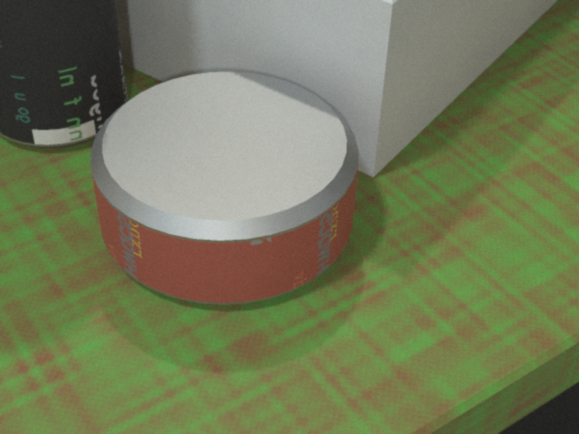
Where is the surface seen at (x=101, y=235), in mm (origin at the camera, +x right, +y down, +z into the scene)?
(-63, 6, 305)

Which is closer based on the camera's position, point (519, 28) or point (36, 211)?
point (36, 211)

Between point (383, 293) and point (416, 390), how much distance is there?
38 mm

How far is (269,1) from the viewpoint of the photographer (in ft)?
1.03

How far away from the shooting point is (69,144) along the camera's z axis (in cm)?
33.4

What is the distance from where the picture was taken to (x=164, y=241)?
0.26 m

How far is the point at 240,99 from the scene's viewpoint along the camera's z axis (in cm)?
30.4

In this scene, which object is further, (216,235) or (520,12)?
(520,12)

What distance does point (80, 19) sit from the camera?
30.6 cm

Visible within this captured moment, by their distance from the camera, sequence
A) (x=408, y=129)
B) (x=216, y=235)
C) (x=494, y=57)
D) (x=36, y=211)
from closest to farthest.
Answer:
(x=216, y=235) < (x=36, y=211) < (x=408, y=129) < (x=494, y=57)

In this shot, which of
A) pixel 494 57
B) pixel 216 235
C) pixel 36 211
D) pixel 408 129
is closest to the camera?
pixel 216 235

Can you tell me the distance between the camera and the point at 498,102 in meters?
0.37

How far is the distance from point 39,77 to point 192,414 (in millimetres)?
133

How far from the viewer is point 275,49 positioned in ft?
1.06

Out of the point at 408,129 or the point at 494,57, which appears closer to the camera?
the point at 408,129

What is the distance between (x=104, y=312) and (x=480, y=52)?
0.19m

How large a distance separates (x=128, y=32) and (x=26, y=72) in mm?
66

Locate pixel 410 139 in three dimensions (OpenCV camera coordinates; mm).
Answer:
(46, -29, 345)

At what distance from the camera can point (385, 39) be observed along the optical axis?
0.29 metres

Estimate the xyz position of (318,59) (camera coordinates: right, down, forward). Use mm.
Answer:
(10, -54, 314)

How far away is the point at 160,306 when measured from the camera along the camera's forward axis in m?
0.28

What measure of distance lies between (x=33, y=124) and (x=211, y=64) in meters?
0.07

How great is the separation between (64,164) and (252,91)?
3.04 inches
